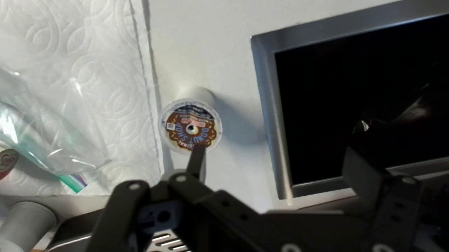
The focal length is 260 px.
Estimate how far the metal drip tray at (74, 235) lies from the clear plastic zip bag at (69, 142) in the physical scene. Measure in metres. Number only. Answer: 0.104
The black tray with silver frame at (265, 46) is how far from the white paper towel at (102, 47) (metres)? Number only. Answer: 0.131
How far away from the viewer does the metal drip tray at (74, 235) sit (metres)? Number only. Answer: 0.273
